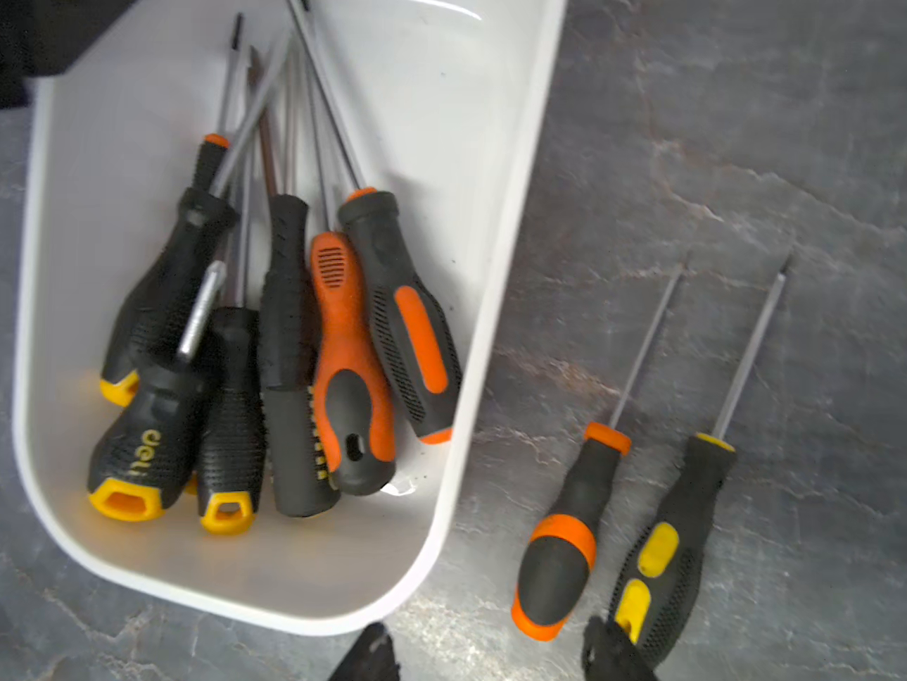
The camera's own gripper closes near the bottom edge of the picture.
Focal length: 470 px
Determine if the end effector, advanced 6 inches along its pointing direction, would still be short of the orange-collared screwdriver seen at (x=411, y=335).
No
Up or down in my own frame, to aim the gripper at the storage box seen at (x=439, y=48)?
It's up in the gripper's frame.
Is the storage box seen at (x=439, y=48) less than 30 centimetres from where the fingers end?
Yes
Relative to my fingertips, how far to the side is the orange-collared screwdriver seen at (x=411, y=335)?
0.029 metres left, approximately.
